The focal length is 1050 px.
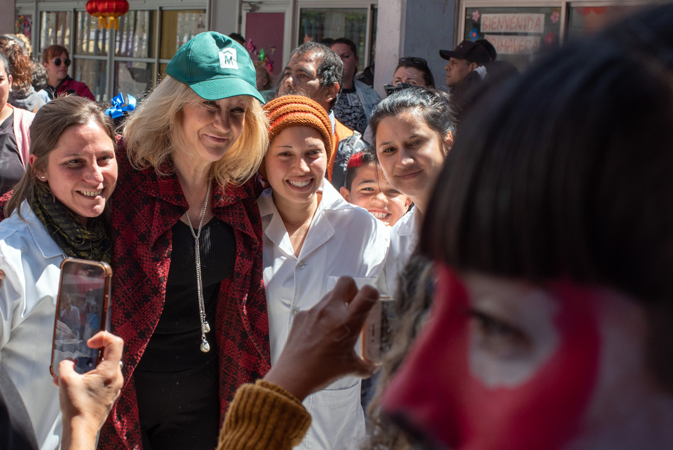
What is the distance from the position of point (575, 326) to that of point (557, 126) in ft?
0.37

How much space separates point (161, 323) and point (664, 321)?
244 cm

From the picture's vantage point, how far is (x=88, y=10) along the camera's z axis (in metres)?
12.9

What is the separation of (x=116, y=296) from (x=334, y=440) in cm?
81

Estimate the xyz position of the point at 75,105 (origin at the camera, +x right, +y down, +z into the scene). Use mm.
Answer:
(-753, -346, 2971)

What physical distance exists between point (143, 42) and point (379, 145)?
12.0 metres

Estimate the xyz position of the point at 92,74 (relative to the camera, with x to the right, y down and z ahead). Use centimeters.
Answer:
(-383, -236, 1619)

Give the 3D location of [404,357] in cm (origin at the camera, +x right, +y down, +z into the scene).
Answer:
(8, 16, 128)

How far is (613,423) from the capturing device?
1.97ft

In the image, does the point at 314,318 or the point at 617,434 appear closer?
the point at 617,434

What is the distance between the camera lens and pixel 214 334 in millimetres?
3026

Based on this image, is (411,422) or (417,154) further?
(417,154)

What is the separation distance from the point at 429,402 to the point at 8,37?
6188mm

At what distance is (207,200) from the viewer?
3.09 metres

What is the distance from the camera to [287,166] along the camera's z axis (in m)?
3.28

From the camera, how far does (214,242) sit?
3043 millimetres

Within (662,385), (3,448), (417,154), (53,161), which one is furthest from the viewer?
(417,154)

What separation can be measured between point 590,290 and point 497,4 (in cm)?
1034

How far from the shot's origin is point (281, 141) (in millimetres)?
3292

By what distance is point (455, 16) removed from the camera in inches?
381

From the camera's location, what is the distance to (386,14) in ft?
26.7

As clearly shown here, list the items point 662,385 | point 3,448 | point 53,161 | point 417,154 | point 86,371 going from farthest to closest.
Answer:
1. point 417,154
2. point 53,161
3. point 86,371
4. point 3,448
5. point 662,385
